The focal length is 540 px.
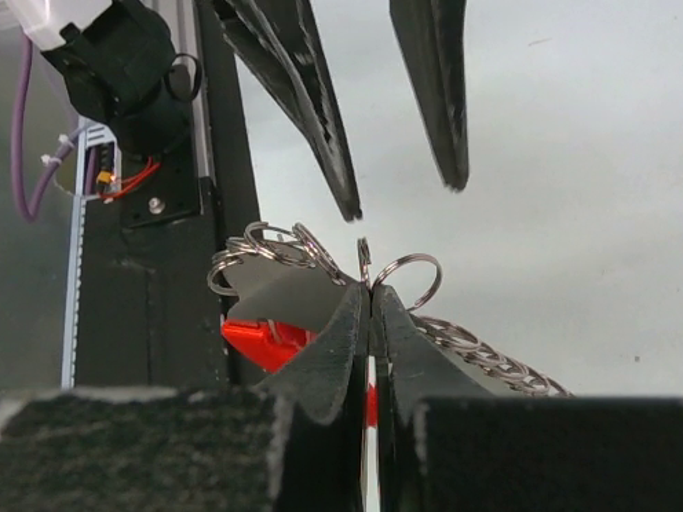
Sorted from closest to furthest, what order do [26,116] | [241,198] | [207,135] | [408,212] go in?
[408,212]
[241,198]
[207,135]
[26,116]

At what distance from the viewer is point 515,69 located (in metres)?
0.519

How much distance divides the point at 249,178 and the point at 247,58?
33.7cm

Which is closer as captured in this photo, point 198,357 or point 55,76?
point 198,357

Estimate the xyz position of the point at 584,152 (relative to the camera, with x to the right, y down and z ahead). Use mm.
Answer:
(215, -92, 460)

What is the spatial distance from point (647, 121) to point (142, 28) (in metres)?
0.441

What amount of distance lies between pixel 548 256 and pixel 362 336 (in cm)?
35.1

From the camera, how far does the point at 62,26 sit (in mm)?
386

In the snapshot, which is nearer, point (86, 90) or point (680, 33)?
point (86, 90)

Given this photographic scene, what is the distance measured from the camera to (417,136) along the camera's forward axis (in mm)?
495

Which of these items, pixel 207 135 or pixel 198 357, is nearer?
pixel 198 357

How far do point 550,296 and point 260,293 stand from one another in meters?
0.293

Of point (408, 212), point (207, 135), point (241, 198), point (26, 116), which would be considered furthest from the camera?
point (26, 116)

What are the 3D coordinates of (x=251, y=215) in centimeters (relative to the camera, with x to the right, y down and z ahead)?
(-7.9, -3.6, 48.4)

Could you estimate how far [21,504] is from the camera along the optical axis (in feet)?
0.106

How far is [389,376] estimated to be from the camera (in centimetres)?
8.5

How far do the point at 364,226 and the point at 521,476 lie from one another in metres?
0.427

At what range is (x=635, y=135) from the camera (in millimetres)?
460

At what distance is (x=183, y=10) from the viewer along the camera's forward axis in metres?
0.641

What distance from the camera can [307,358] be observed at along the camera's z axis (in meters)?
0.094

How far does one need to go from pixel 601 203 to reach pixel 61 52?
43.6 cm

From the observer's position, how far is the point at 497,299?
407 millimetres

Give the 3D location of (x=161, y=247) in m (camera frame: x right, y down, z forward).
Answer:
(-0.154, -0.008, 0.472)
